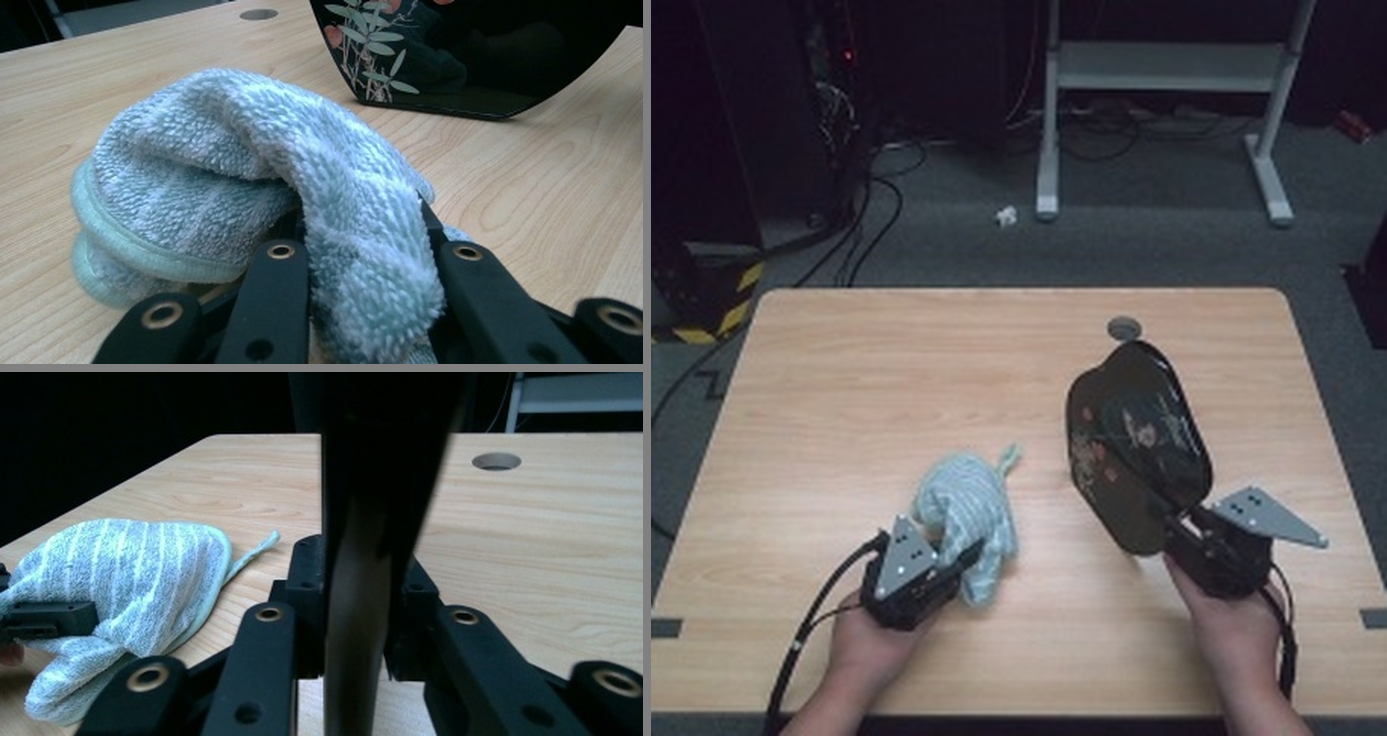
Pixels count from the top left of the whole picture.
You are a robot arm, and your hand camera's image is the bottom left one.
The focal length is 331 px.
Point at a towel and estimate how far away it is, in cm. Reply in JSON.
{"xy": [128, 569], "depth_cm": 21.4}
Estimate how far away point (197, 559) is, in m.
0.241
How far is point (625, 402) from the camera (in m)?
1.286
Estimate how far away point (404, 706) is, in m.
0.174
